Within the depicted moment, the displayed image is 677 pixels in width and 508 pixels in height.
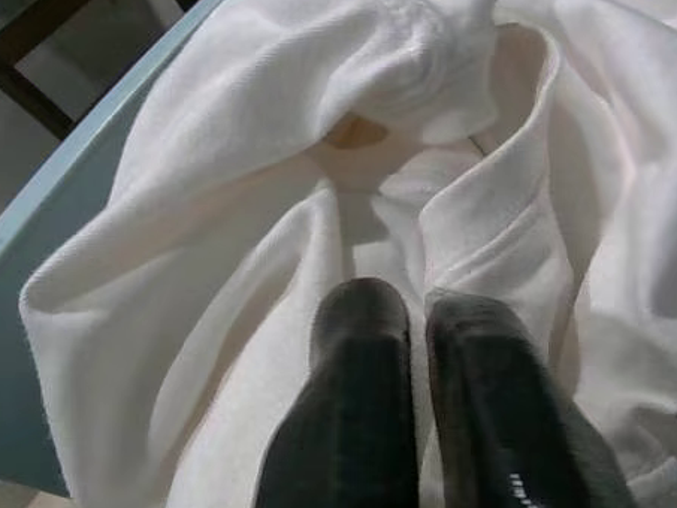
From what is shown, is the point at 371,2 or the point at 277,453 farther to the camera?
the point at 371,2

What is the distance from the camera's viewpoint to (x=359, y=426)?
0.063 metres

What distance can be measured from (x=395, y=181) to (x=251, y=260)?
37 mm

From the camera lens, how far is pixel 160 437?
13.7 centimetres

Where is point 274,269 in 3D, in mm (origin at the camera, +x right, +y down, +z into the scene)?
(-14, 3, 132)

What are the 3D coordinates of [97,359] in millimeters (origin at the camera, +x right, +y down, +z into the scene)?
(-53, 23, 135)

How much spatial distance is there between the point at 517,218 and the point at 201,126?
0.234 feet

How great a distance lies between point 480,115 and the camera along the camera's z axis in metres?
0.140

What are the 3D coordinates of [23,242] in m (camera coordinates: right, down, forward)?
(-0.151, -0.005, 0.296)

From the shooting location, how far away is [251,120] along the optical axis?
5.37 inches

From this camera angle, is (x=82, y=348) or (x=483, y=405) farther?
(x=82, y=348)

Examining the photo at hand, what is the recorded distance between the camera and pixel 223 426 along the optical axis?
0.132 m

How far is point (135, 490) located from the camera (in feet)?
0.461

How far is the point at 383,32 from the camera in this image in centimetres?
13.4

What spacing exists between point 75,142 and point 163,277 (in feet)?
0.713

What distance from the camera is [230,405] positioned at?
0.132m

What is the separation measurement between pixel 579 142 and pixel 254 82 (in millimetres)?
76

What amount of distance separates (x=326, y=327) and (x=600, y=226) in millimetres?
76

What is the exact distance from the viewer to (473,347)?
75 mm

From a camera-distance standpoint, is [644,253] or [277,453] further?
[644,253]
